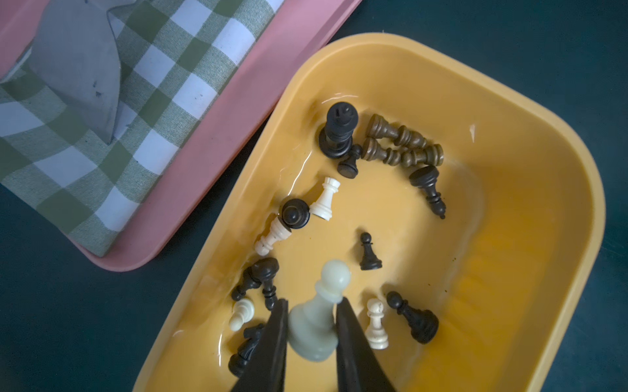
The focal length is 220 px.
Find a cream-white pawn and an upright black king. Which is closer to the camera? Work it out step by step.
Cream-white pawn: pixel (316, 325), depth ≈ 8.4 cm
Upright black king: pixel (340, 128), depth ≈ 12.2 cm
Depths: 8.4 < 12.2
Answer: cream-white pawn
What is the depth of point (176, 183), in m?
0.17
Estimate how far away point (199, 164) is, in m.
0.17
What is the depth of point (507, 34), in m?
0.17
